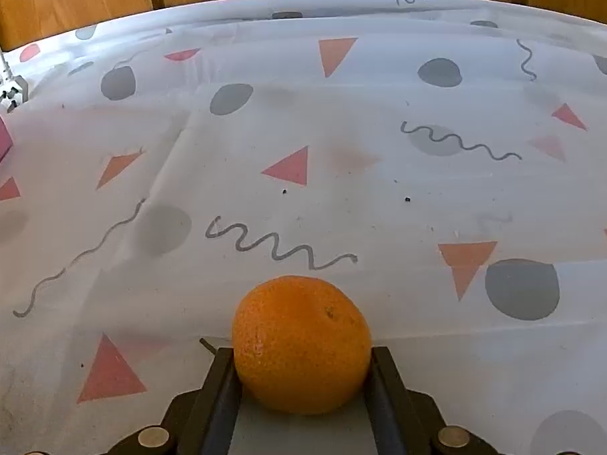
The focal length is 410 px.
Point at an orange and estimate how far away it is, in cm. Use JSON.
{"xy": [301, 339], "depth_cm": 10.3}
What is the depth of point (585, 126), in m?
0.21
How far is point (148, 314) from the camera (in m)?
0.14
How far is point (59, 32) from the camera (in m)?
0.39
